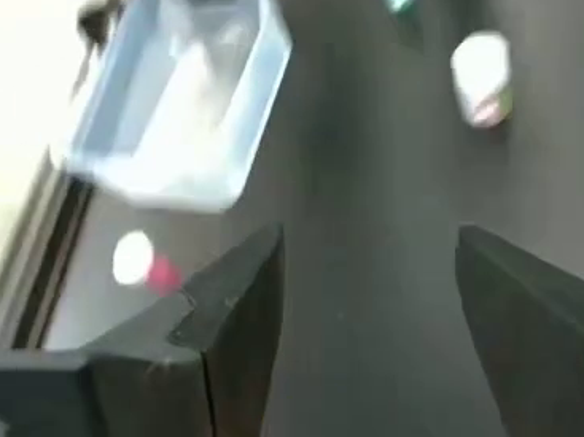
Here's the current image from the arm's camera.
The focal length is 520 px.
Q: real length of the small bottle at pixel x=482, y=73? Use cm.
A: 6.7 cm
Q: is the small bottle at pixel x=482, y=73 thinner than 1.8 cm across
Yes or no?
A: no
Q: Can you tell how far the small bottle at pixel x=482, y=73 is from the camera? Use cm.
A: 33.5 cm
